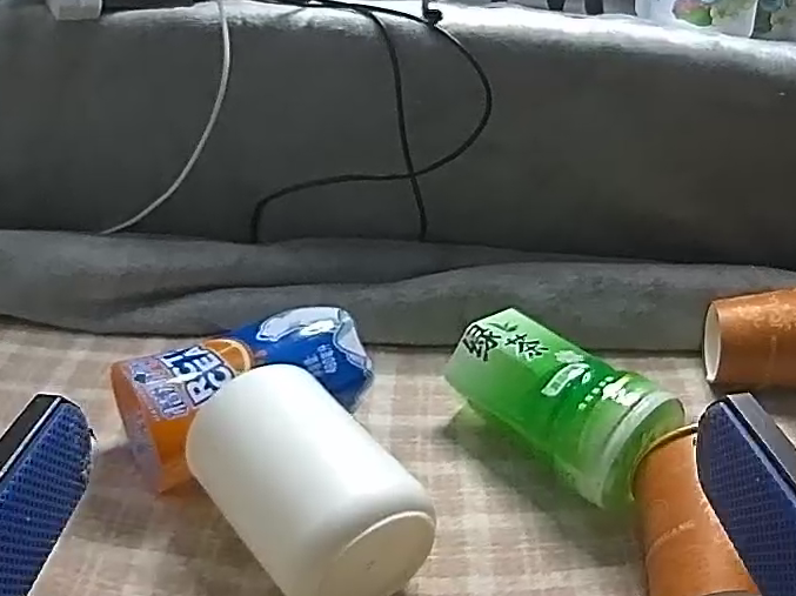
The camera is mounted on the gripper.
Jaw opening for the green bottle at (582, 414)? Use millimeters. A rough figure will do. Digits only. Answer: 53
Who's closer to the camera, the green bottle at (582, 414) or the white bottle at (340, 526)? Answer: white bottle
